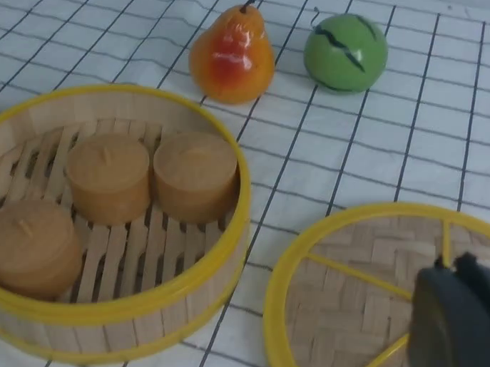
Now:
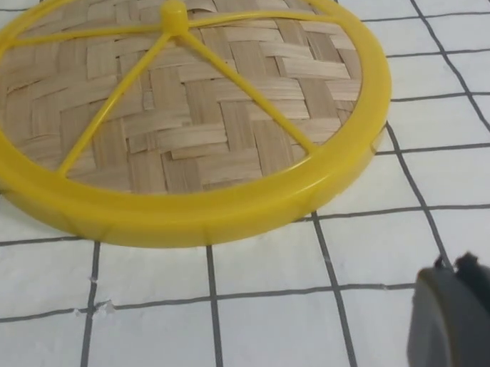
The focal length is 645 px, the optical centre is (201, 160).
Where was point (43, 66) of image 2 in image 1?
[329, 295]
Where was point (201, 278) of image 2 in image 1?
out of view
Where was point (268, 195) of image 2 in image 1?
out of view
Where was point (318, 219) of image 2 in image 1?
out of view
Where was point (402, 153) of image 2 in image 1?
out of view
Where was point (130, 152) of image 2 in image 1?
out of view
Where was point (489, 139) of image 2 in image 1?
out of view
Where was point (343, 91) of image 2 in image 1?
out of view
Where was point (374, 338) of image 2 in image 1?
out of view
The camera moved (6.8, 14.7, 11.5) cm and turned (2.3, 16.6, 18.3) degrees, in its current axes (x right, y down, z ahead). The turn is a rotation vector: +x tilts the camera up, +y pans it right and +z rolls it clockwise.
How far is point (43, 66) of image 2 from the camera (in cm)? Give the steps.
Same point in image 1: (329, 295)
Lens distortion: small
With the camera's turn undone = (329, 295) rotated by (-2.3, -16.6, -18.3) degrees = (183, 301)
Parallax in y = 301 - 66 = 235 px
Pixels from centre = 301 - 160 = 141 px
Depth = (focal length * move down - pixels from centre * move ahead) / parallax = (645 * 14.7 - 141 * 11.5) / 235 = (9481.5 - 1621.5) / 235 = 7860 / 235 = 33.4 cm
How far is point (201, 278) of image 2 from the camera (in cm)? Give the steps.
Same point in image 1: out of view, so can't triangulate
Estimated depth ≈ 26.5 cm
